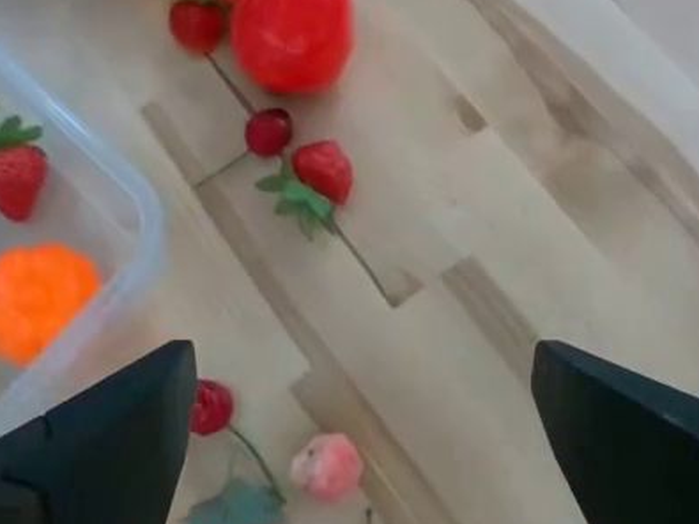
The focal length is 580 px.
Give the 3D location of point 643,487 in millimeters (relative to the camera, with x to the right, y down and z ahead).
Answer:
(40, 31, 80)

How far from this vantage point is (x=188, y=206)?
272mm

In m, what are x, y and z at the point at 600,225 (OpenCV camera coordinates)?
(0.111, -0.016, 0.259)

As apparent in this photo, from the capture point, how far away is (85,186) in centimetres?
27.7

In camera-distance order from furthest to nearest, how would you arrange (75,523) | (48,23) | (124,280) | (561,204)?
(48,23), (561,204), (124,280), (75,523)

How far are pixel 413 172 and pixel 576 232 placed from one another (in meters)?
0.077

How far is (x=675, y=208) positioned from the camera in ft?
0.851

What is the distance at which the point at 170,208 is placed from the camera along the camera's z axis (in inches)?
10.71

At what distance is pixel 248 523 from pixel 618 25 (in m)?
0.279

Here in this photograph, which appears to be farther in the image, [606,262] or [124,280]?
[606,262]

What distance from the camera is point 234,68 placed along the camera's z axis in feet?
0.941

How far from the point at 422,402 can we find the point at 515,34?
0.595 feet

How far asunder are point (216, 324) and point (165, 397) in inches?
6.87

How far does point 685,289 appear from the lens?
9.88 inches

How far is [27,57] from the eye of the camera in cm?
29.6

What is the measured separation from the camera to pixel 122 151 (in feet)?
0.919

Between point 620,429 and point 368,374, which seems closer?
point 620,429

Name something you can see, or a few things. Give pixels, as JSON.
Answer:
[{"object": "tupperware", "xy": [126, 200]}]
